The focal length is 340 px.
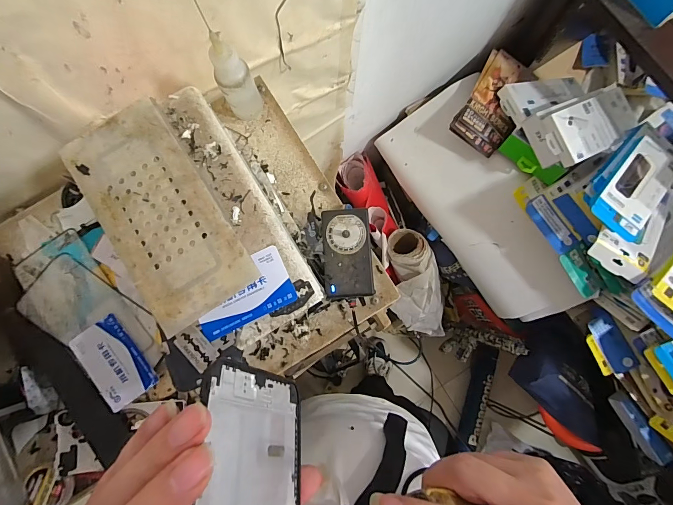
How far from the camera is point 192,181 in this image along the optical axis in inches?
10.08

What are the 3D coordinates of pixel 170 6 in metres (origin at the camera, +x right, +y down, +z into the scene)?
(-0.166, -0.246, 0.344)

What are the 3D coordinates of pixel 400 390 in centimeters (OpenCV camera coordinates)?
(25.5, 54.9, 136.9)

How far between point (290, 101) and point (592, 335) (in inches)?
30.83

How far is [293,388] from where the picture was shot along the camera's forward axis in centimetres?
21.3

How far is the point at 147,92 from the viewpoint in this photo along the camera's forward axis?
0.416m

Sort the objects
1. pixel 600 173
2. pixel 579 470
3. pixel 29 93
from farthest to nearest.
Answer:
pixel 579 470 → pixel 600 173 → pixel 29 93

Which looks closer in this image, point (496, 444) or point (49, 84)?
point (49, 84)

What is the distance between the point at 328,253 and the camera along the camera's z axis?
34.7 cm

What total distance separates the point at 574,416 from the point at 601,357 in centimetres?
25.8

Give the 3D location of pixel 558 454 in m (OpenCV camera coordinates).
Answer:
(0.860, 0.784, 1.336)

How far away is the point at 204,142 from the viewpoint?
31.5cm

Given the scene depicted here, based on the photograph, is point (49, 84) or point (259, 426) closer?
point (259, 426)

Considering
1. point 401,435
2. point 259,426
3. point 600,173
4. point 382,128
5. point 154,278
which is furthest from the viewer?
point 382,128

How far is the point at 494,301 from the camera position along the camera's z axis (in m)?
0.875

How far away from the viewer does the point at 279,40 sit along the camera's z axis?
450mm

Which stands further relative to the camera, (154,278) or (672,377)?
(672,377)

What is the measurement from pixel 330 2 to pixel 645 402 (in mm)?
1005

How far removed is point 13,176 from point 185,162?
327 mm

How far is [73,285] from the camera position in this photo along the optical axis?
1.168ft

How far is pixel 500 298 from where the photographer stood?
86.1 cm

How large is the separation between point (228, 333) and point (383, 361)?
3.637ft

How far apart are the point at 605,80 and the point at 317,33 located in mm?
800
